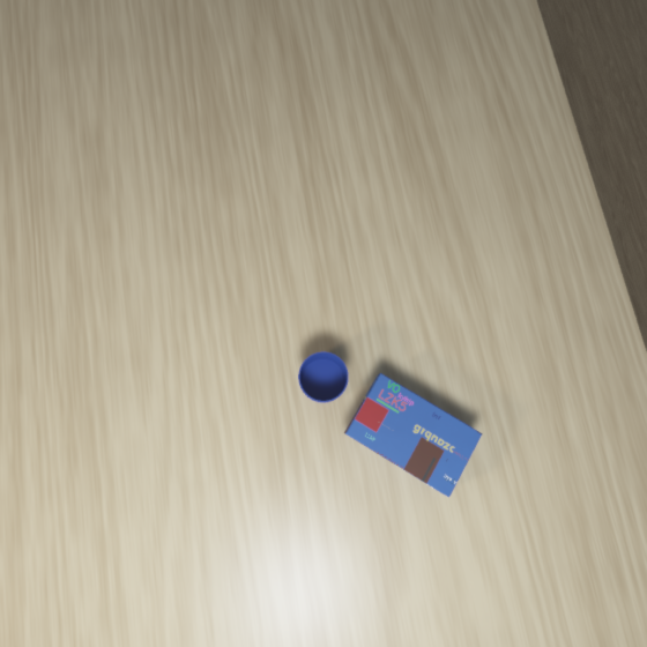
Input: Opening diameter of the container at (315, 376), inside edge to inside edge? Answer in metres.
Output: 0.04 meters
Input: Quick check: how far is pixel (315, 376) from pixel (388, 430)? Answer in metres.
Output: 0.08 meters
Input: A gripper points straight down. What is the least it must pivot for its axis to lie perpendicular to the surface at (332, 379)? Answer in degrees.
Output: 0 deg
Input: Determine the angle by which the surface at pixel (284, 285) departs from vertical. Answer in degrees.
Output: 90 deg
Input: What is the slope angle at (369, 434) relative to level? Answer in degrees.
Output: 0 deg
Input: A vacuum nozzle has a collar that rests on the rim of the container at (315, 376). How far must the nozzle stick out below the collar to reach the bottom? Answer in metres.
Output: 0.03 meters
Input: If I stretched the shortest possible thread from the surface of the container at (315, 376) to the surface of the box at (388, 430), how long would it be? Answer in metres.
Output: 0.02 meters
